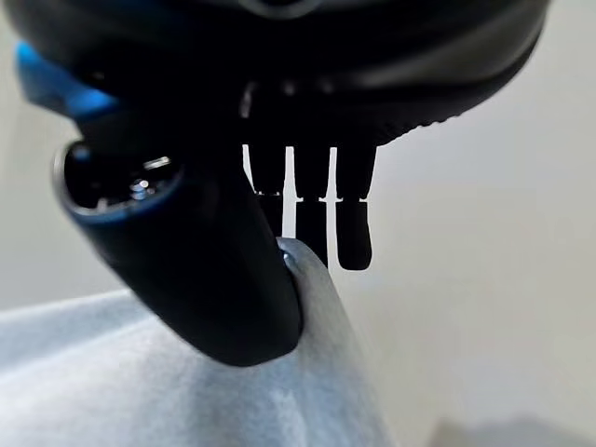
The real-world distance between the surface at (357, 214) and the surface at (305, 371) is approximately 0.086 meters.
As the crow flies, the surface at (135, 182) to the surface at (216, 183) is 0.017 meters.
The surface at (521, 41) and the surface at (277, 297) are 0.089 meters apart.
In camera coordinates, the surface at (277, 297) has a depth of 0.085 meters.
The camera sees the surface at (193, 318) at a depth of 0.079 meters.
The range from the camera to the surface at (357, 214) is 0.159 meters.
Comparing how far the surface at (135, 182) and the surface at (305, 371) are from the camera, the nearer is the surface at (135, 182).
